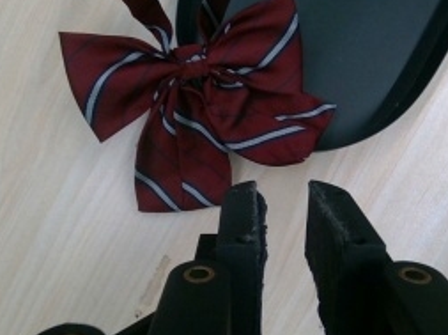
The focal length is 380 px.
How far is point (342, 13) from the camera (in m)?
0.238
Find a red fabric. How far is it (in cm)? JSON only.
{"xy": [222, 96], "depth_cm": 21.8}
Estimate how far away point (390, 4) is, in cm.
23.5
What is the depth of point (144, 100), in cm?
21.0
